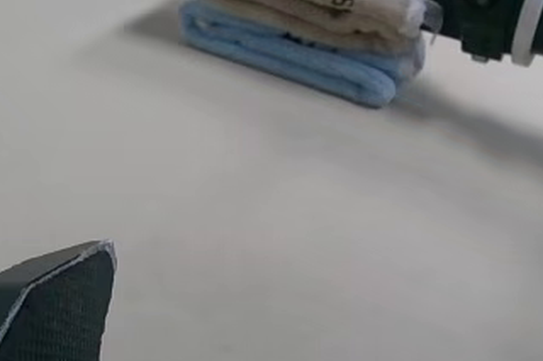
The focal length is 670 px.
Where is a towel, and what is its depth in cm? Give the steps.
Pixel: (363, 77)
Edges: (186, 37), (414, 75)
Size in the image = sqrt((414 - 186)**2 + (75 - 37)**2) = 231 px
True size ~ 15.4 cm
Distance from the camera = focal length * true size / size in the image = 670 * 15.4 / 231 = 44.7 cm
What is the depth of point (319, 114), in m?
0.40
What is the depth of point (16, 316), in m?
0.07
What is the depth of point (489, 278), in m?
0.28
